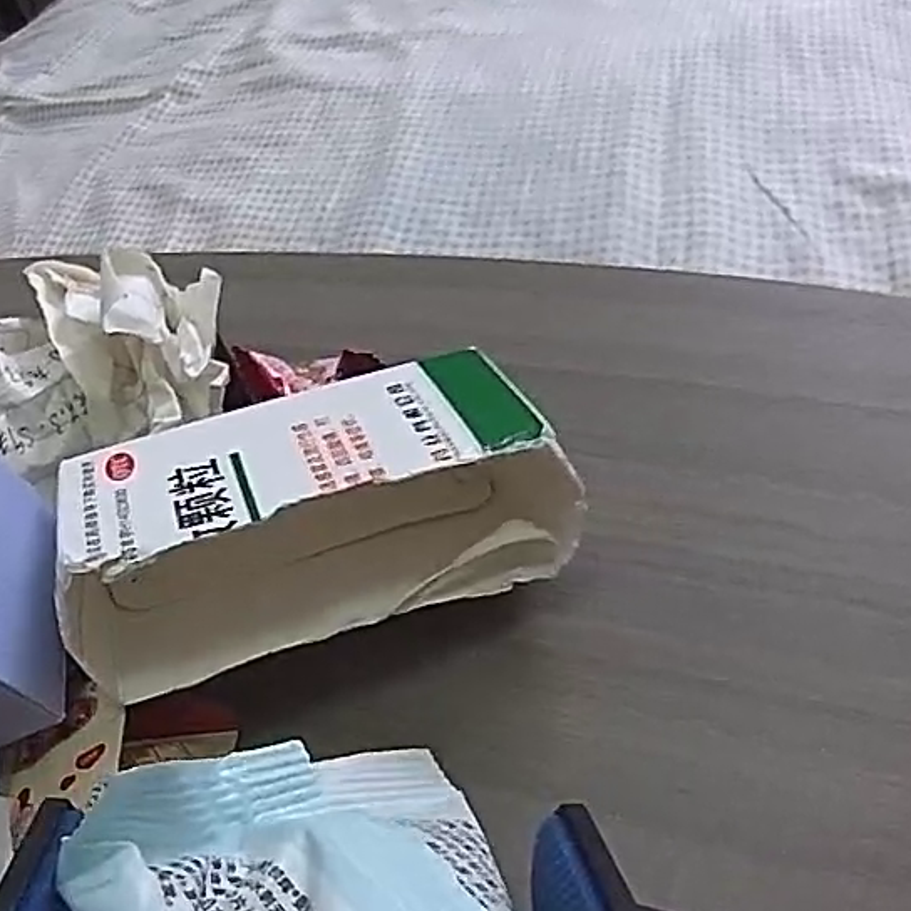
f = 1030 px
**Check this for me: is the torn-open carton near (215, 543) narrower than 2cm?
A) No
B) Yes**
A)

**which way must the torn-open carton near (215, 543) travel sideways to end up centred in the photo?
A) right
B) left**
A)

